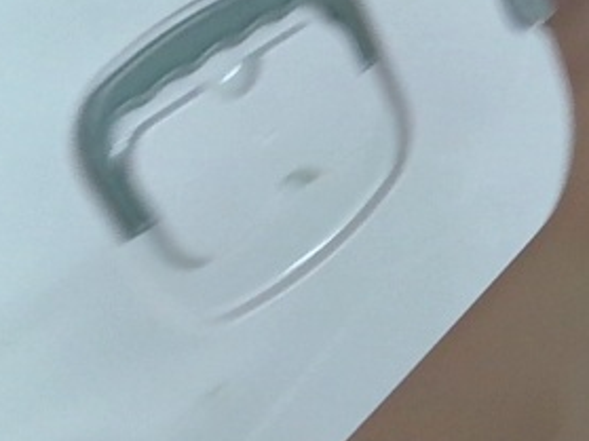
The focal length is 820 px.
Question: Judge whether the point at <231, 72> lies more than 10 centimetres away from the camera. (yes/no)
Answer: Yes

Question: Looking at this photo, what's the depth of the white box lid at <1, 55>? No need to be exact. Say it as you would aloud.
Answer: Twenty-two centimetres

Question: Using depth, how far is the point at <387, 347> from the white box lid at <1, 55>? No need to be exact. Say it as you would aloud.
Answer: Seventeen centimetres

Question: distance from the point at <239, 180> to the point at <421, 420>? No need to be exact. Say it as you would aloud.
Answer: Thirty-two centimetres

